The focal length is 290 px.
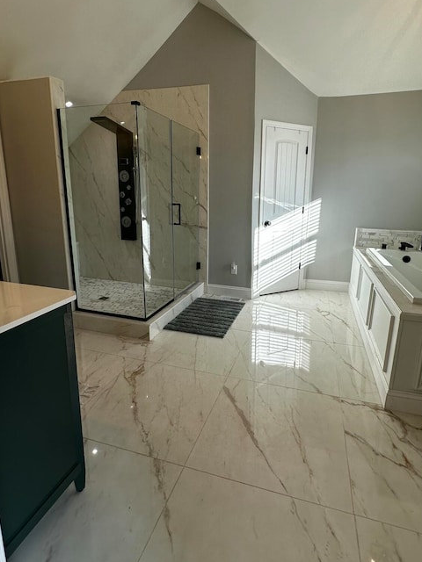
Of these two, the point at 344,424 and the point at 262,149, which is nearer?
the point at 344,424

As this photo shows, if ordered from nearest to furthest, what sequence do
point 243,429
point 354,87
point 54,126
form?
point 243,429, point 54,126, point 354,87

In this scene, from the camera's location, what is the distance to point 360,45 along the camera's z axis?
265 centimetres

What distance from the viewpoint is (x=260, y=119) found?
3.10m

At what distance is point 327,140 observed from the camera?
11.3 ft

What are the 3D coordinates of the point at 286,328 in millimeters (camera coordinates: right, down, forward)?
(735, 438, 2885)

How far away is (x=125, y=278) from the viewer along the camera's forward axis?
3.88 metres

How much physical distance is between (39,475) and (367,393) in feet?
6.00

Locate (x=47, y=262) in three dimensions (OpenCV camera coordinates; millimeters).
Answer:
(-1563, -201, 2913)

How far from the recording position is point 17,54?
2.32m

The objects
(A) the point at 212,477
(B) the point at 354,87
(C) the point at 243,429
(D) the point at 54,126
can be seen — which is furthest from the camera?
(B) the point at 354,87

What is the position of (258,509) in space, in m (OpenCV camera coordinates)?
(0.20, 0.93, 1.32)

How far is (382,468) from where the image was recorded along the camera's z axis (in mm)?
1477

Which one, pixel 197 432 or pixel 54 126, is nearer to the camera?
pixel 197 432

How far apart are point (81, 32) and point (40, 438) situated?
120 inches

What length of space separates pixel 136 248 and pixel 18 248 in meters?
1.21

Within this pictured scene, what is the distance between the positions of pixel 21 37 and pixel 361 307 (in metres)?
3.77

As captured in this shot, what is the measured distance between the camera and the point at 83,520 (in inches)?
51.4

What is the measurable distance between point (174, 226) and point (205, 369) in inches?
70.2

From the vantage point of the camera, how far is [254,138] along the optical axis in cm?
310

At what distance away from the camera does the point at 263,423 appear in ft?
5.74

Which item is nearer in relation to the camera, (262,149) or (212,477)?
(212,477)

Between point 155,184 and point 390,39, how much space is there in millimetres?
2768
